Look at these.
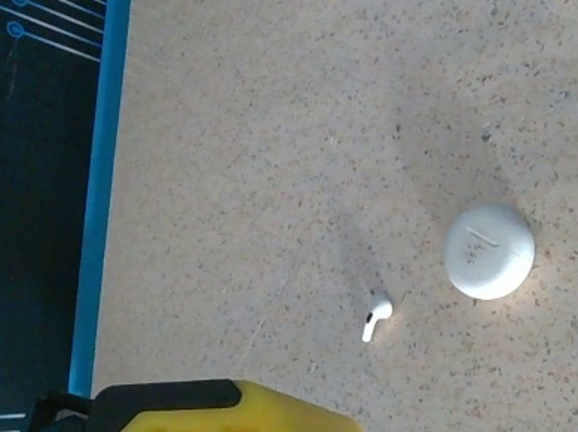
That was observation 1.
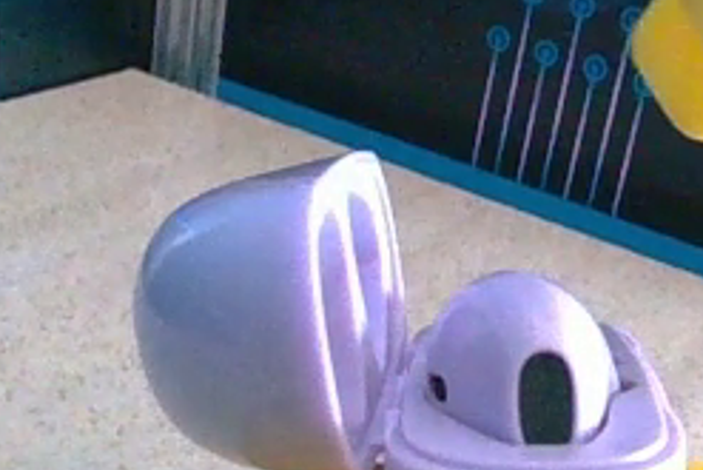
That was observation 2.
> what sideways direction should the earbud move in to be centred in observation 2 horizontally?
Left
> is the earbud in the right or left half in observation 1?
Right
